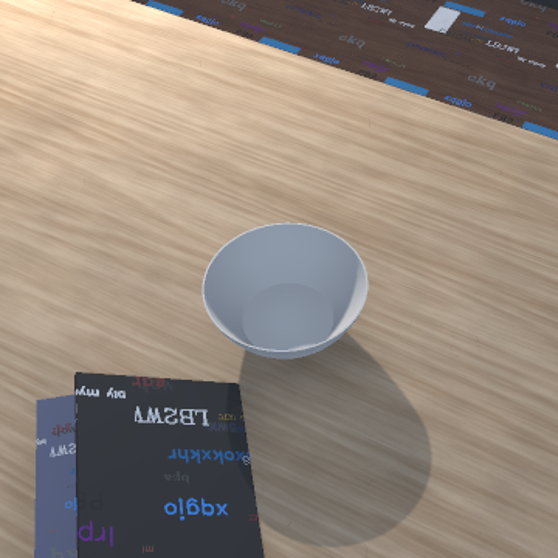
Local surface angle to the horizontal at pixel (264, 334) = 0 degrees
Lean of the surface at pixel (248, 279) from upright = 36 degrees
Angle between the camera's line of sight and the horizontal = 50 degrees
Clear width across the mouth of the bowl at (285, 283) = 100 mm
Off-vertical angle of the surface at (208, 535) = 67 degrees
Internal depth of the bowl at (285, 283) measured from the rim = 36 mm
